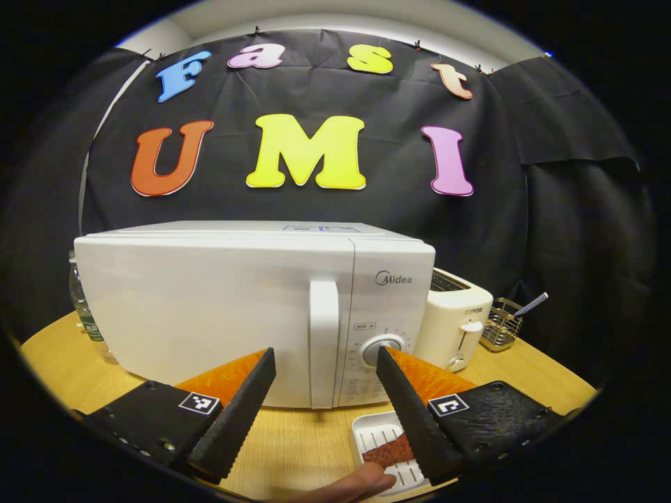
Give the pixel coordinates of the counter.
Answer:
[300,447]

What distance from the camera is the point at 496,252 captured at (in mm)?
677

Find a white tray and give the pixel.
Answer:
(370, 436)

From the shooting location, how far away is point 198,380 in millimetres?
83

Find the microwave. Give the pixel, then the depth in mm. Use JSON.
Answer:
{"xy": [251, 307], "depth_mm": 158}

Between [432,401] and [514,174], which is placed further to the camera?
[514,174]

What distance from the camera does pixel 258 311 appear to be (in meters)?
0.159

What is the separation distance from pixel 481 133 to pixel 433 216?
0.491 m

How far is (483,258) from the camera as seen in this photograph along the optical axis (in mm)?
674

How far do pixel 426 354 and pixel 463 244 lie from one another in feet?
1.753

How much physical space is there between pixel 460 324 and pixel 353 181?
51.5 cm

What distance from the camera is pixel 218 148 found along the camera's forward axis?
0.544 meters

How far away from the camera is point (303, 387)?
0.187 metres

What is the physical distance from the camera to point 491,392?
2.40 inches

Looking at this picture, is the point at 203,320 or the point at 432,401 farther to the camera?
the point at 203,320

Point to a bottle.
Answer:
[83, 300]

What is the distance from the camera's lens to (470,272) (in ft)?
2.218

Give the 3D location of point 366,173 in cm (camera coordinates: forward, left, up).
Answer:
(62.0, -9.2, 26.1)

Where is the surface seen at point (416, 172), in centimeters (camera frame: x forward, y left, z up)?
(61.3, -24.9, 27.6)

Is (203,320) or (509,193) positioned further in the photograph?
(509,193)

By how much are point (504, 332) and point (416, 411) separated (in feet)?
1.338
